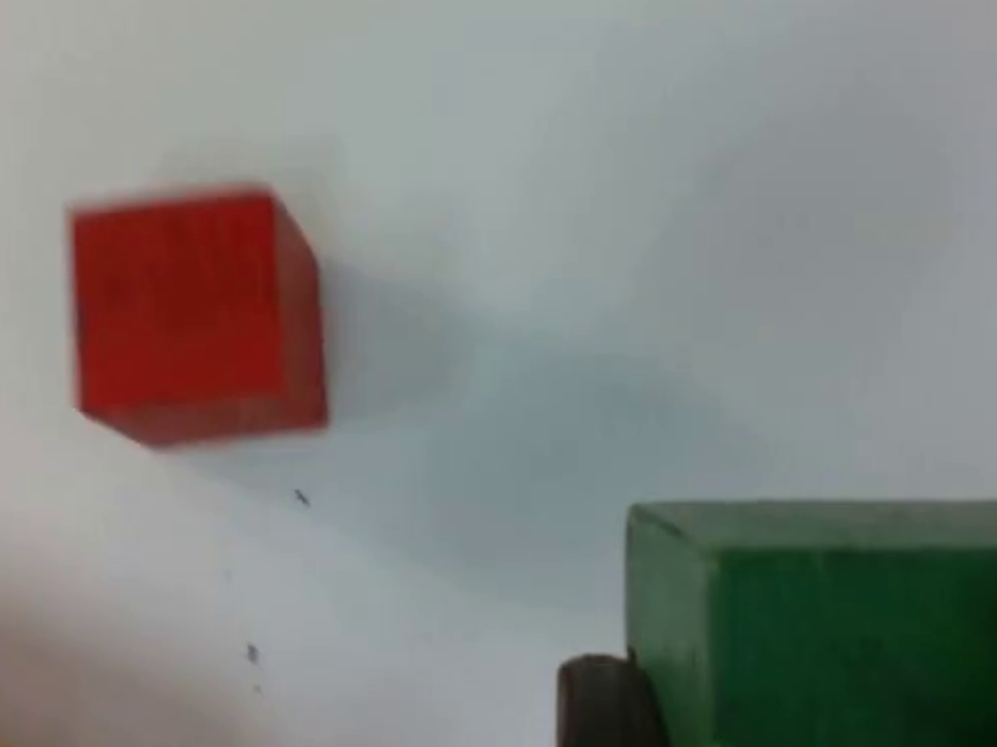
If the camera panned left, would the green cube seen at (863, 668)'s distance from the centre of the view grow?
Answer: yes
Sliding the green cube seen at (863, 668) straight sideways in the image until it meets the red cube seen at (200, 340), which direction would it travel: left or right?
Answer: left
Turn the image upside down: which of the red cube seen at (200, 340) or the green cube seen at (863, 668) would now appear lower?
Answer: the red cube
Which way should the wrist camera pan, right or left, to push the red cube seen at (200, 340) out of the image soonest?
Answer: right
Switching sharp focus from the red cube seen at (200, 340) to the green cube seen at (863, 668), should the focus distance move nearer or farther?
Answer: nearer
